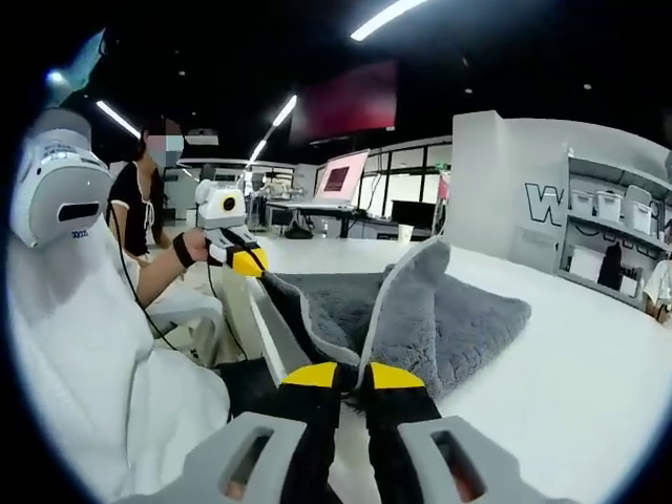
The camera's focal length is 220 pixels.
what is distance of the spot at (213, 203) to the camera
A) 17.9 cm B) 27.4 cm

B

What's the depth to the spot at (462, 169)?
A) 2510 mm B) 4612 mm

A

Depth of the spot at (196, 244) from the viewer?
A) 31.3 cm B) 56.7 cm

A

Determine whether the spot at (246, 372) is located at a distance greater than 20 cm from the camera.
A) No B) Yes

B

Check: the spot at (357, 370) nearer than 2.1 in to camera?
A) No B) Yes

A

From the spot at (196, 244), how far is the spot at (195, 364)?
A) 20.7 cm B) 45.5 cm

A

